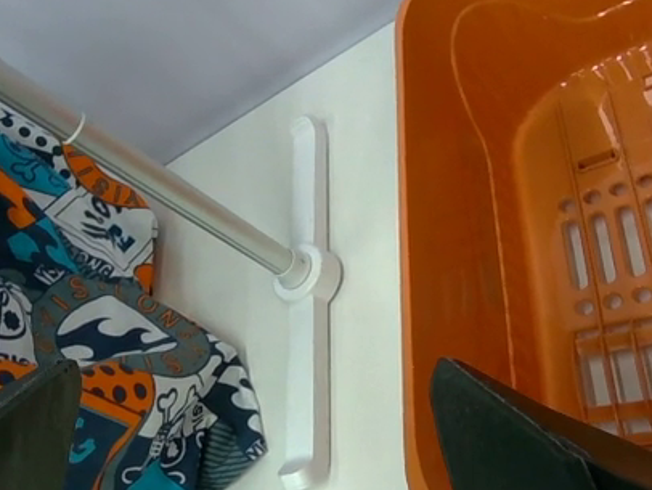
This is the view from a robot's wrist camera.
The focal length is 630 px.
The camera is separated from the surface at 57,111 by 37.9 centimeters.
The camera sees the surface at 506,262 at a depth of 39.5 centimeters.
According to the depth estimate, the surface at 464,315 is 33.3 centimeters from the camera.
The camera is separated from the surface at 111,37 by 70.4 centimeters.
